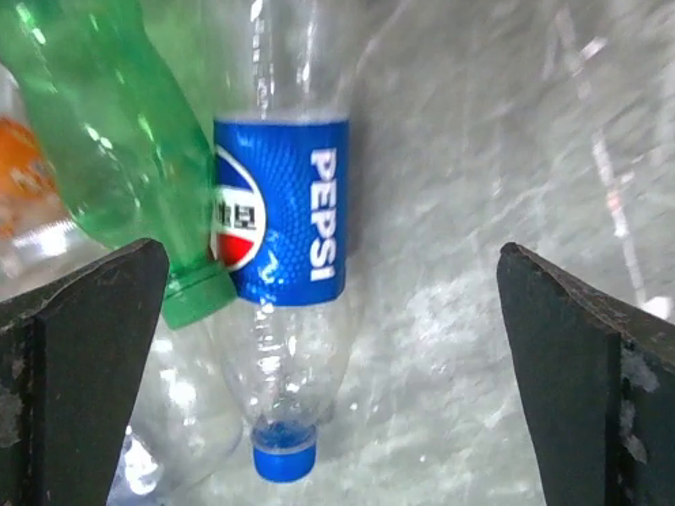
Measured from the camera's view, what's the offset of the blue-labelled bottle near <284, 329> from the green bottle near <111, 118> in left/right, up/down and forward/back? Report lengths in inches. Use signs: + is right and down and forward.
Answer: [+2.5, +4.0, +2.5]
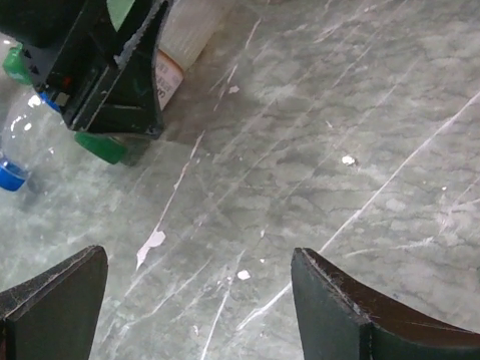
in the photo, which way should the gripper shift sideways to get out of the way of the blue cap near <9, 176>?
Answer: right
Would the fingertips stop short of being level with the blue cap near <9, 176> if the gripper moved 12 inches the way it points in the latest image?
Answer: no
